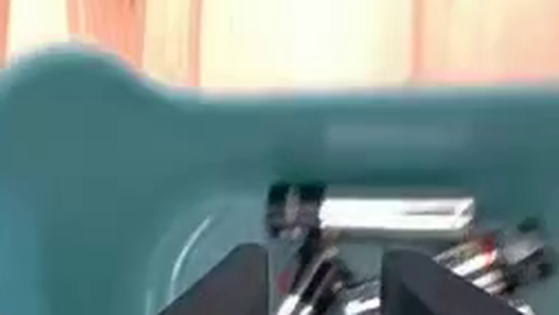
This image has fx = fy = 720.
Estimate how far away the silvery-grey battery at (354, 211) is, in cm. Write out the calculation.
Real size: about 4.8 cm
Edge pixels: (267, 211), (475, 211)
Size in pixels = 475 - 267 = 208 px
Distance = focal length * real size / size in pixels = 720 * 4.8 / 208 = 16.6 cm
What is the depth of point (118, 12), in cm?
20.6
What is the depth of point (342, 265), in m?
0.17
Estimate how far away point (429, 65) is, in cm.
18.3
